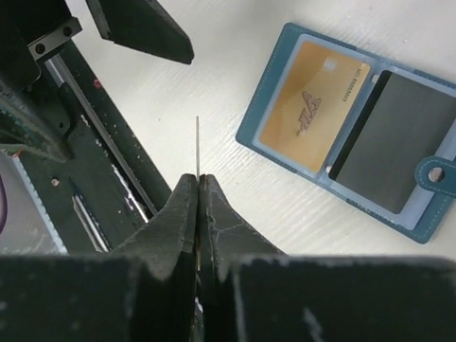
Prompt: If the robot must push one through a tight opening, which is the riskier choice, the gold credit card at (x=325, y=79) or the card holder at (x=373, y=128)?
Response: The card holder.

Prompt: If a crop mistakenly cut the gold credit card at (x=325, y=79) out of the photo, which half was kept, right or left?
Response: Left.

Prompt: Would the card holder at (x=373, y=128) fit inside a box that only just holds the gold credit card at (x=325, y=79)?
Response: No.

